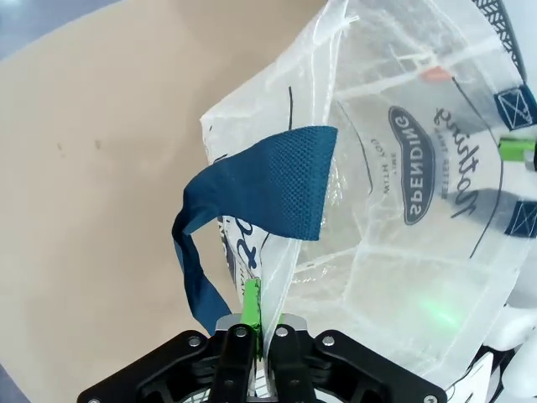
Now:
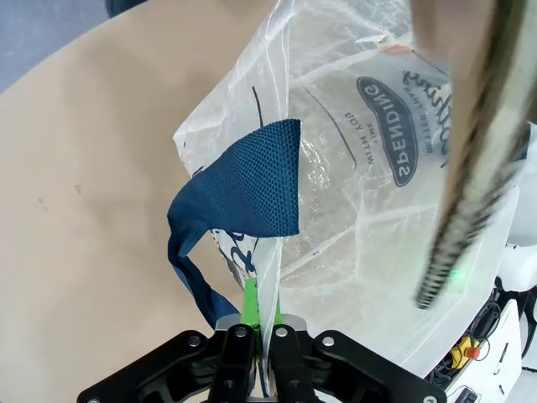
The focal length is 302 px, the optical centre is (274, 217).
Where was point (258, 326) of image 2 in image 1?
on the gripper
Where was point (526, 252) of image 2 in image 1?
[515, 313]
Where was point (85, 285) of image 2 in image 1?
[83, 236]
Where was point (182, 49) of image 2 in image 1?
[229, 31]
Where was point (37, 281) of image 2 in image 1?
[39, 221]
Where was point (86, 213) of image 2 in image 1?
[100, 169]
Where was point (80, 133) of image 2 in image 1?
[112, 91]
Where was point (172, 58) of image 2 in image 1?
[217, 38]
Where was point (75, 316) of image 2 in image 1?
[68, 262]
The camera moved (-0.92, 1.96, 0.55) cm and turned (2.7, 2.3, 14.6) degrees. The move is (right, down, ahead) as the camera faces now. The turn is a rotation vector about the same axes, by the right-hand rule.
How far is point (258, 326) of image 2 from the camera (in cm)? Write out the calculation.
Match in image 1: it moves with the camera, so can't triangulate
Depth ≈ 11.0 cm
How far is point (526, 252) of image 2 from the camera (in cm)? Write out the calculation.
Match in image 1: (515, 313)
Lens distortion: too large to triangulate
Depth ≈ 51.7 cm
